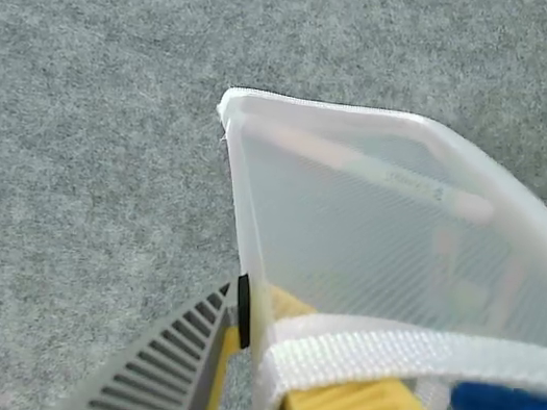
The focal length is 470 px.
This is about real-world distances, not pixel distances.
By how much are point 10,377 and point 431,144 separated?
9.80 inches

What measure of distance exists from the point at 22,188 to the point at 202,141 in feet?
0.33

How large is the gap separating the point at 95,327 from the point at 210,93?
147mm

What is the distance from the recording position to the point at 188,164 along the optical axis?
0.894ft

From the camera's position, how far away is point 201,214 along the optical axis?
0.27 metres

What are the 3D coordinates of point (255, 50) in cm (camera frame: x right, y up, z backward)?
(-1.0, 9.1, -28.2)

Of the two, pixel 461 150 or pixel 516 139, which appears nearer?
pixel 461 150

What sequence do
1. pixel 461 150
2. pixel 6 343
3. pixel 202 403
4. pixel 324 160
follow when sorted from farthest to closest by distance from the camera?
pixel 6 343 → pixel 461 150 → pixel 324 160 → pixel 202 403

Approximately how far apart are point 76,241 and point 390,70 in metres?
0.21

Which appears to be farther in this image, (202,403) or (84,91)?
(84,91)

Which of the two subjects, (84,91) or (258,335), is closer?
(258,335)

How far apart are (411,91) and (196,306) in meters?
0.24

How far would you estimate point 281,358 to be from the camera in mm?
71

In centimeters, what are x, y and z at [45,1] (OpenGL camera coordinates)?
(-12.8, 11.4, -26.9)

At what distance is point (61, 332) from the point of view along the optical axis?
258mm

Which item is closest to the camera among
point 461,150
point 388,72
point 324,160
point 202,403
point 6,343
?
point 202,403

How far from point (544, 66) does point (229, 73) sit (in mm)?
199

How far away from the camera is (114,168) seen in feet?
0.88

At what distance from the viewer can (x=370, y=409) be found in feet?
0.21

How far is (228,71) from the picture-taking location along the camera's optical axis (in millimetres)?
279

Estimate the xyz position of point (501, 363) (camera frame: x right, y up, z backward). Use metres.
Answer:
(0.039, -0.027, -0.080)

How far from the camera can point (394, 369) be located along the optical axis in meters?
0.07

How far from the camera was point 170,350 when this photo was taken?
0.237ft
